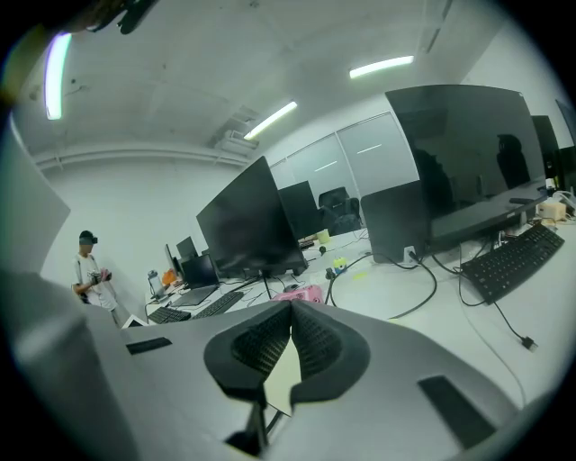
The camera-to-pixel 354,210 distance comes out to 1.5m.
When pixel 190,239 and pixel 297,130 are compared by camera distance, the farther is pixel 297,130.
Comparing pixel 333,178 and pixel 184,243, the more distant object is pixel 333,178.
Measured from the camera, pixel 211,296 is 0.7m away.
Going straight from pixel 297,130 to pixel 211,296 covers 3.6m.
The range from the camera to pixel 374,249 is 0.4m.
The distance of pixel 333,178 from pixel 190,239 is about 2.9m.
